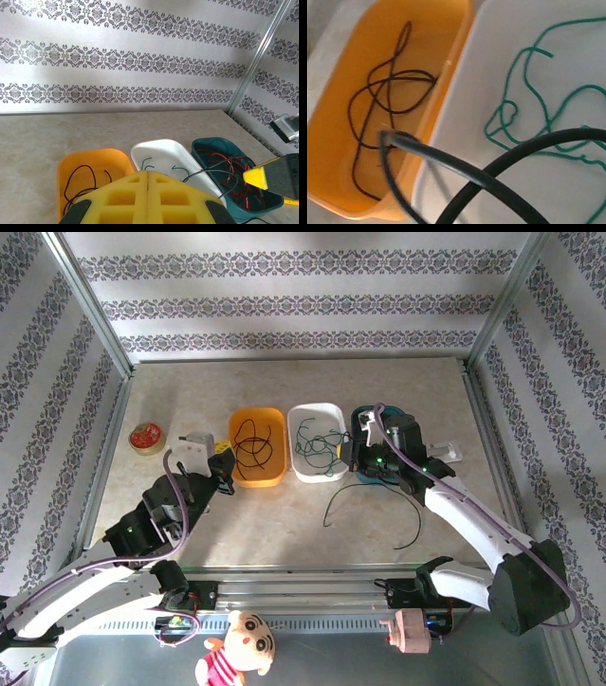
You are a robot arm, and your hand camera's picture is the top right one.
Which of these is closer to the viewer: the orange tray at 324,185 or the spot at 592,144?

the spot at 592,144

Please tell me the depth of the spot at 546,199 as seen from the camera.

10.4 inches

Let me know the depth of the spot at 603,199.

9.6 inches

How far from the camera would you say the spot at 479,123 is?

11.9 inches

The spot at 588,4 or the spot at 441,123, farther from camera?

the spot at 588,4

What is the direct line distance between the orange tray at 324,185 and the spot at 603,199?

10.6 inches

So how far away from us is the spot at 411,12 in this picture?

15.7 inches

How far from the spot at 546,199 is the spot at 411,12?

10.1 inches

